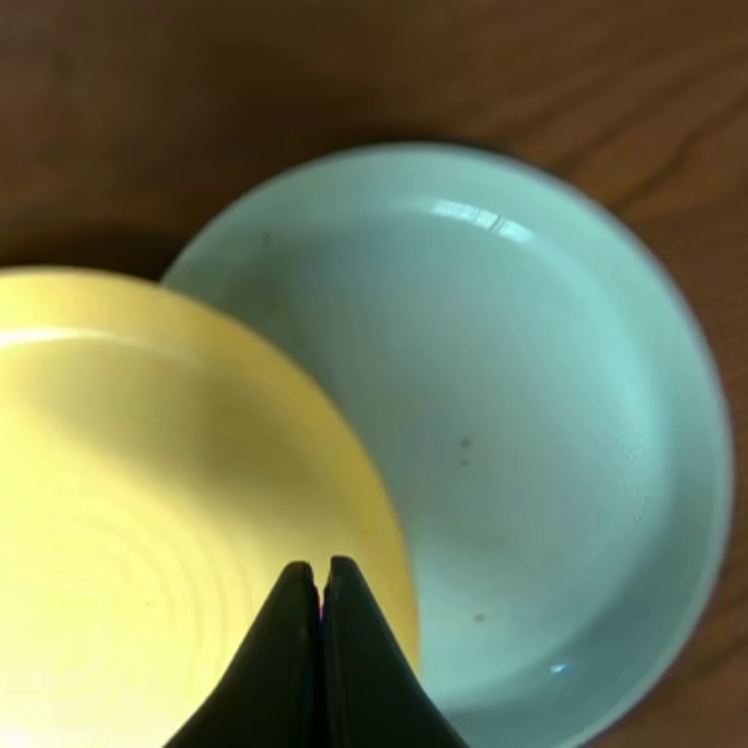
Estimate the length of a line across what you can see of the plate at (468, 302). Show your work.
Actual size ≈ 18.3 cm
Opposite edges: (336, 157), (666, 668)
Size in pixels = √((666 − 336)² + (668 − 157)²) = 608 px
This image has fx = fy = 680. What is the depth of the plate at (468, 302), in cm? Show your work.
Depth = focal length × actual size ÷ size in pixels = 680 × 18.3 ÷ 608 = 20.5 cm
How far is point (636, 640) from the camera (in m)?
0.204
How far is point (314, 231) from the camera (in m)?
0.219
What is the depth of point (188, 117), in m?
0.225
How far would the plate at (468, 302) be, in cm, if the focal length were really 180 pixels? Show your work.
Depth = focal length × actual size ÷ size in pixels = 180 × 18.3 ÷ 608 = 5.4 cm
